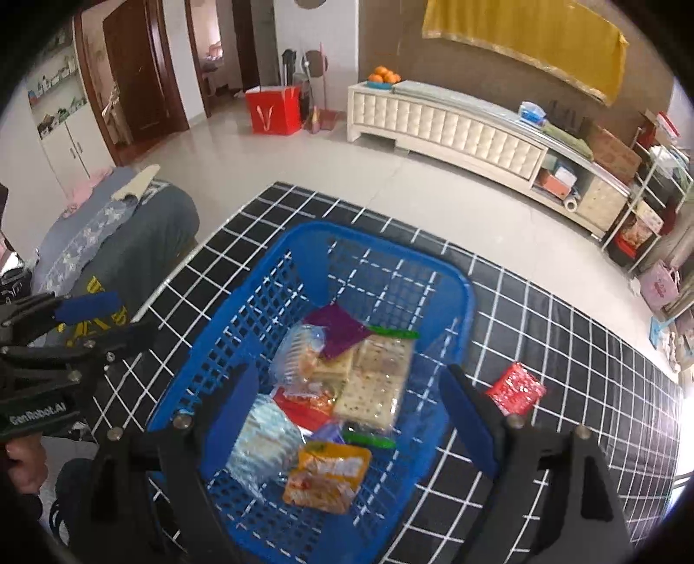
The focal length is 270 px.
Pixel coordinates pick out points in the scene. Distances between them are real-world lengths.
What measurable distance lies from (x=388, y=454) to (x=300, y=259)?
21.4 cm

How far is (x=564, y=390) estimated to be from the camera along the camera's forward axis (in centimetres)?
25.3

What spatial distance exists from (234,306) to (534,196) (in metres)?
1.534

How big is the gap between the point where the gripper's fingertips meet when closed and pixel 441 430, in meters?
0.072

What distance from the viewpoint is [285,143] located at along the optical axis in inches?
57.82

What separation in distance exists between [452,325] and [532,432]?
145 millimetres

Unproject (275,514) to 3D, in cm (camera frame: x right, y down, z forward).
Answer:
(-7.3, 22.1, 19.2)

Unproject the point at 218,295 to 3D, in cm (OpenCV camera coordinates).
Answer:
(-17.9, 0.2, 33.9)

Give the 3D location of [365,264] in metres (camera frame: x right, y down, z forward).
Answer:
(0.023, -0.040, 0.350)

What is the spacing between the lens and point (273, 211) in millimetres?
434

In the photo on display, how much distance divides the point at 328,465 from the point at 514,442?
0.559 ft

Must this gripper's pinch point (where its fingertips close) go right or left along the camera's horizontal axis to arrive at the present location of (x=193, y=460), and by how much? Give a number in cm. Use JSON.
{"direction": "left", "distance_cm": 4.3}

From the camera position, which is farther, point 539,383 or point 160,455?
point 539,383

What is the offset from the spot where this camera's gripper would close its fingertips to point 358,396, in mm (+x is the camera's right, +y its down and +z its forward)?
(8, 58, 105)

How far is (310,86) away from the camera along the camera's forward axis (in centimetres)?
140.7

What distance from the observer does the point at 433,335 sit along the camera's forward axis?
24.8 centimetres

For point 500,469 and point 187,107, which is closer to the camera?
point 500,469

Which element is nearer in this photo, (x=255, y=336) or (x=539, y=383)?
(x=255, y=336)

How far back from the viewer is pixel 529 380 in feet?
0.859

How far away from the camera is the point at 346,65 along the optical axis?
1.287 meters

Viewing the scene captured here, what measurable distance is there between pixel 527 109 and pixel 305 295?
4.720 ft

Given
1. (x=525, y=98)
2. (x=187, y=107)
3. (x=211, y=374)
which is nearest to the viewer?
(x=211, y=374)

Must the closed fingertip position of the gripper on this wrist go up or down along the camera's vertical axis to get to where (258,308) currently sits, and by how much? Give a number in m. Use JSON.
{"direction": "up", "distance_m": 0.023}

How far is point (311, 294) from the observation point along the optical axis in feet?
0.955

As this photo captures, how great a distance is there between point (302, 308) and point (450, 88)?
1641 millimetres

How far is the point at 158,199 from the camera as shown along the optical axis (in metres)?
0.524

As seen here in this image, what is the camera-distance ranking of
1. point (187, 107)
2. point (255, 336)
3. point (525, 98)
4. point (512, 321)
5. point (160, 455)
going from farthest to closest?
point (187, 107), point (525, 98), point (512, 321), point (255, 336), point (160, 455)
